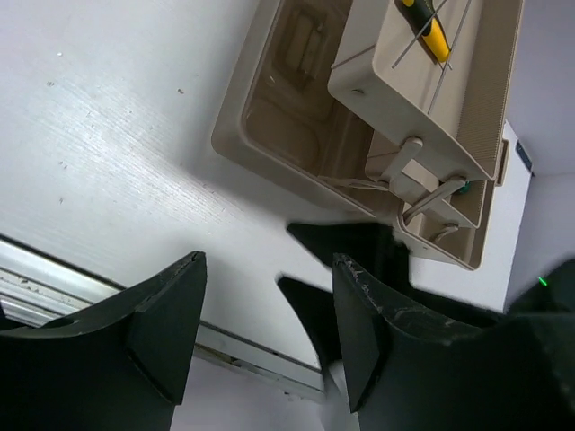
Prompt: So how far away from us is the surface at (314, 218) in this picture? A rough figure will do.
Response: 49 cm.

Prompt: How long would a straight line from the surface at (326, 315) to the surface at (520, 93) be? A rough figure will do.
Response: 77 cm.

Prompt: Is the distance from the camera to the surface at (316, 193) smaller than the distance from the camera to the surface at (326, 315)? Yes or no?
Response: No.

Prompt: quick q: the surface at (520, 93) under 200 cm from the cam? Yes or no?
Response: Yes.

